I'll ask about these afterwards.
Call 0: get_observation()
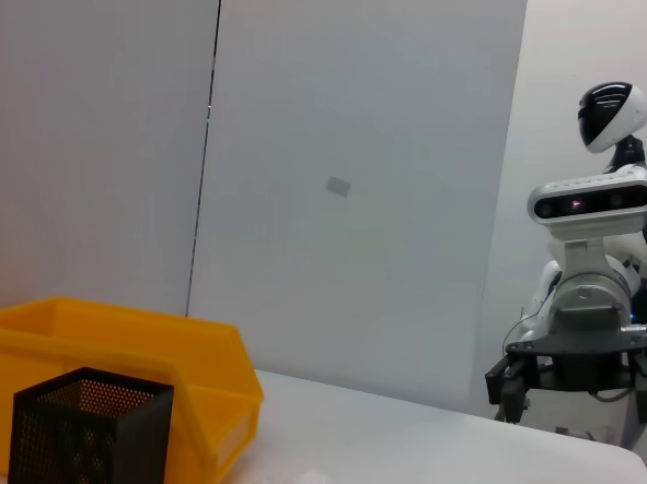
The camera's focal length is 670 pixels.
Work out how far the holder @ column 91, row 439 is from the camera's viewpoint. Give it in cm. about 38.2 cm
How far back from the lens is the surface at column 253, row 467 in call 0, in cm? about 60.0 cm
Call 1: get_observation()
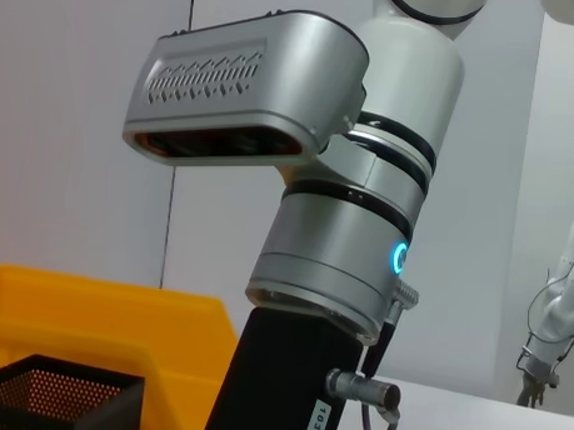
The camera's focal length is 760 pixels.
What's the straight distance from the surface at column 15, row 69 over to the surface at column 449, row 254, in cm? about 48.0 cm
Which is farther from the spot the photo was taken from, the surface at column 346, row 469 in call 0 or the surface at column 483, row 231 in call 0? the surface at column 483, row 231 in call 0
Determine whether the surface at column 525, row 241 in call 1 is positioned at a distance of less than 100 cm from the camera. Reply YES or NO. NO
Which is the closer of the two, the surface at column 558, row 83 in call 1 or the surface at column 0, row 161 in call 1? the surface at column 0, row 161 in call 1
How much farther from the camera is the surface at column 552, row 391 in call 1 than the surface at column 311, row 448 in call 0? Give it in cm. 193.5 cm
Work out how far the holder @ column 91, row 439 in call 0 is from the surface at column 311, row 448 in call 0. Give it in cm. about 31.5 cm
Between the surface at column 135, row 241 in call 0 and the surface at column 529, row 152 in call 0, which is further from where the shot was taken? the surface at column 529, row 152 in call 0
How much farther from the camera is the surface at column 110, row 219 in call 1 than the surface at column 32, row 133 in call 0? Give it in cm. 20.4 cm
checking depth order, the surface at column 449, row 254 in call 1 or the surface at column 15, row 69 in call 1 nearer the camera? the surface at column 15, row 69 in call 1
